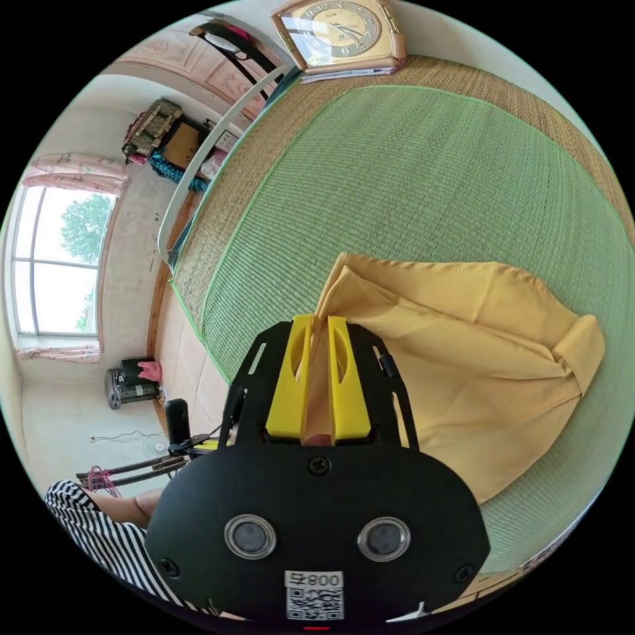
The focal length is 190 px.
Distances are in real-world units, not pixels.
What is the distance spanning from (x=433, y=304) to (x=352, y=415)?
0.478ft

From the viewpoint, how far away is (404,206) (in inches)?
7.39

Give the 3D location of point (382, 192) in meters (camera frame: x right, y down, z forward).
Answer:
(0.085, -0.173, 0.203)

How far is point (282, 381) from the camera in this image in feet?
0.249

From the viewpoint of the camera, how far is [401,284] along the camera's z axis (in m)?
0.173

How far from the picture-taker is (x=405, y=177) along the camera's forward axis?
18.8cm

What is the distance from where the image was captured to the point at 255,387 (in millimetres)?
72

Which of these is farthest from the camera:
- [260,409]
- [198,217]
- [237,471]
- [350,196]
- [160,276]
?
[160,276]

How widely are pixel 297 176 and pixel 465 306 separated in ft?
1.094

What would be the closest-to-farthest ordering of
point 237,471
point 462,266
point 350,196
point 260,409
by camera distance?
1. point 237,471
2. point 260,409
3. point 462,266
4. point 350,196

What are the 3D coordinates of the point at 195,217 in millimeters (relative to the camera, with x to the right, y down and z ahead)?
(-405, -348, 471)

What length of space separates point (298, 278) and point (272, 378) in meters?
0.197

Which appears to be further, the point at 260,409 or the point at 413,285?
the point at 413,285

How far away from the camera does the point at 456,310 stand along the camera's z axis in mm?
148

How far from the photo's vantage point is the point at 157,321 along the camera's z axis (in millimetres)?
2323

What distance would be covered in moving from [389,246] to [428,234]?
48 millimetres

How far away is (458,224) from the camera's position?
0.155m

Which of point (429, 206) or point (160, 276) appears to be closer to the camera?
point (429, 206)

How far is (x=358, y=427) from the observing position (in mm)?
60

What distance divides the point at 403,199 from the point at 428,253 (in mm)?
82

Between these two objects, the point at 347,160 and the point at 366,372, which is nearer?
the point at 366,372

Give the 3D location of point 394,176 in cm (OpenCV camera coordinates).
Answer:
(10.4, -20.1, 19.5)

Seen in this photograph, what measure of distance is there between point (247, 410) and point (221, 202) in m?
0.552
